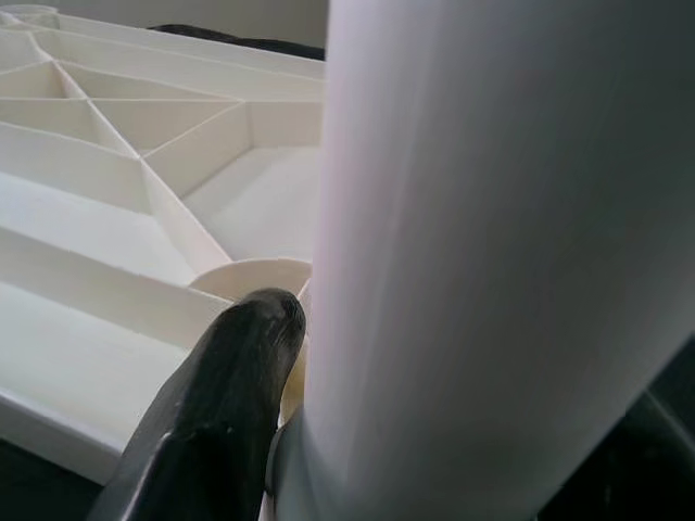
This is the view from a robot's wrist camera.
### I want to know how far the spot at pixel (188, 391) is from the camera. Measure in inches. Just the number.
2.4

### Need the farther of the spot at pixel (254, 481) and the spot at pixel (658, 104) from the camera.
spot at pixel (254, 481)

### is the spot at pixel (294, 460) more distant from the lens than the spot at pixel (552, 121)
Yes.

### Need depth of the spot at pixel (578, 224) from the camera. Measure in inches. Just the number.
1.8

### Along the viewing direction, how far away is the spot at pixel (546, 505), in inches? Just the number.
2.4

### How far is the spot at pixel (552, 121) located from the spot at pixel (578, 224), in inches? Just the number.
0.4

